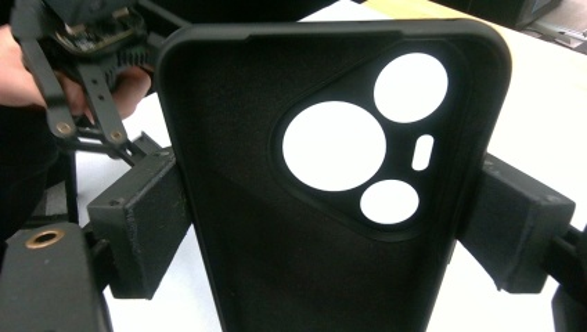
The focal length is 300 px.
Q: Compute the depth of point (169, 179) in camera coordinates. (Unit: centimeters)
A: Roughly 8.0 cm
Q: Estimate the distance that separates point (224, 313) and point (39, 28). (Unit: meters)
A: Roughly 0.166 m
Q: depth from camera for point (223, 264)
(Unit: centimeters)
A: Roughly 10.0 cm
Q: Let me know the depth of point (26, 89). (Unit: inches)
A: Roughly 6.9 in
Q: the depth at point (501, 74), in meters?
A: Roughly 0.069 m
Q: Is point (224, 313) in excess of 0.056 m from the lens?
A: Yes
